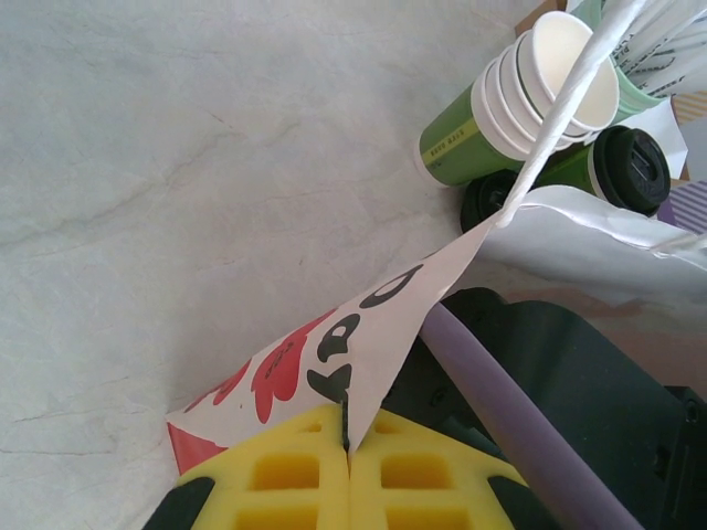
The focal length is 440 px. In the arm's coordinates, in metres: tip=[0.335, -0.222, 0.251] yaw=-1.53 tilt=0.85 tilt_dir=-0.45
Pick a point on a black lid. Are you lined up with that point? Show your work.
Black lid: at (487, 192)
Going straight down, the gripper lands at: (187, 399)
Offset right in the picture: about 0.251 m
Offset up in the picture: about 0.185 m
Picture right, in the arm's axes = (cos(yaw), sin(yaw)) = (cos(-1.53), sin(-1.53)) = (0.041, -0.999)
Picture up, in the arm's axes = (-sin(yaw), cos(yaw)) = (0.999, 0.041)
Move = offset right * picture right + offset up * picture up = 0.251 * (0.041, -0.999) + 0.185 * (0.999, 0.041) = (0.195, -0.243) m
New position = tip + move = (0.335, -0.222) + (0.195, -0.243) = (0.530, -0.465) m
Length of the move = sqrt(0.195^2 + (-0.243)^2) = 0.312 m
Lined up (within 0.02 m)? 0.312 >= 0.02, so no
